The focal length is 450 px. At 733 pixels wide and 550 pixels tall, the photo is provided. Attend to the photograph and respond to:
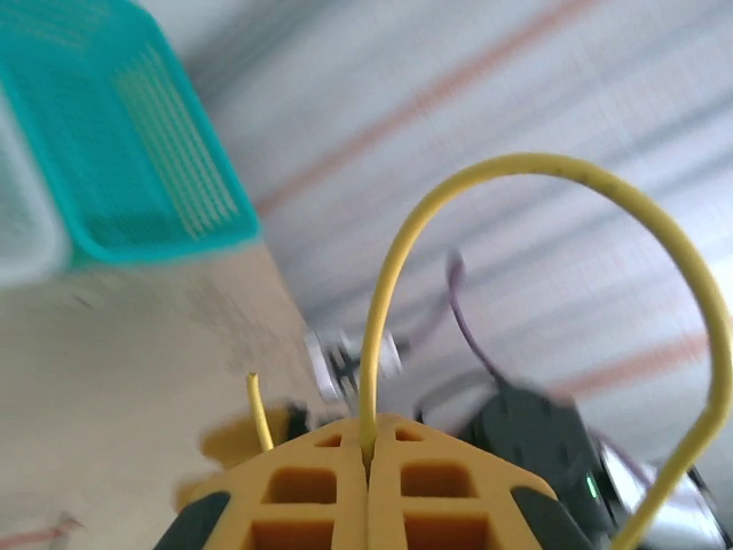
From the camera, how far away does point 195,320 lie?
0.564 meters

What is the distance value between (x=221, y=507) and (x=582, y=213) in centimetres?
72.1

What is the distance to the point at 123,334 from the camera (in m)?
0.467

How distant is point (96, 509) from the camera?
14.67 inches

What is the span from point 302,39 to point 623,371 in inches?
30.08

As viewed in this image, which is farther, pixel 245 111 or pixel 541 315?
pixel 245 111

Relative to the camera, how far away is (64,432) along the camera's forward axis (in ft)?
1.240

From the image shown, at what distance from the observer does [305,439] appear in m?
0.080

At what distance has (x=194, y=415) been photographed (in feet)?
1.636

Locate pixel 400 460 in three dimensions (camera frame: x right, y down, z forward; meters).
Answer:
(0.006, 0.030, 0.072)

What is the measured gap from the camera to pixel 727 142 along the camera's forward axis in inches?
23.76

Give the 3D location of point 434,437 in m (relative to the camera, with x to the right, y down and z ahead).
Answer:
(0.013, 0.029, 0.079)

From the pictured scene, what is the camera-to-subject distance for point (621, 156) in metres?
0.647

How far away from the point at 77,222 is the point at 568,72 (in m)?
0.661

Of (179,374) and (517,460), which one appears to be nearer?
(517,460)

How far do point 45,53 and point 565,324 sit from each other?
0.809 metres

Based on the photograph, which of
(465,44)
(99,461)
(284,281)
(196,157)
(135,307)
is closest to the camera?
(99,461)
